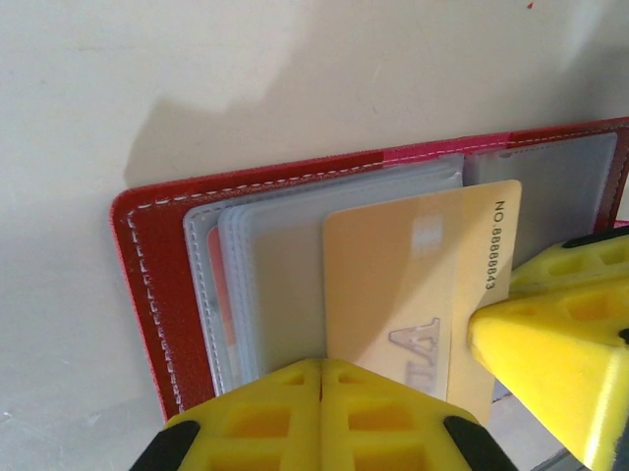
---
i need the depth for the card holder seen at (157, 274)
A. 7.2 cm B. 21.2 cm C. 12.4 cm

A.

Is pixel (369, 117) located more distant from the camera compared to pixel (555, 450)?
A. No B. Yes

A.

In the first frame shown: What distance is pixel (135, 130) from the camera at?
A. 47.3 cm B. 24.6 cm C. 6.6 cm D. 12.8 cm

C.

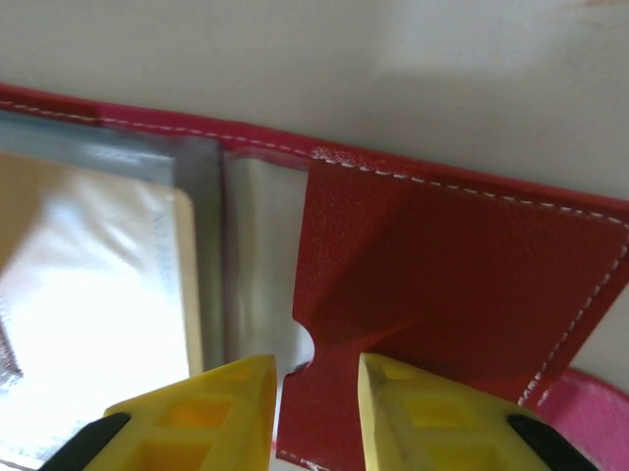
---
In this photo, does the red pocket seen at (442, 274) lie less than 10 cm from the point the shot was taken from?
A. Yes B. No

A.

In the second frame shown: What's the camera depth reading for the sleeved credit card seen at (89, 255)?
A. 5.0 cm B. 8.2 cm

B.

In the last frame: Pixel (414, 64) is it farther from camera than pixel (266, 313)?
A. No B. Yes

A.

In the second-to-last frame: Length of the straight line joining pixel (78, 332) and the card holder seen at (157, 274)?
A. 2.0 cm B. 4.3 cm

A.

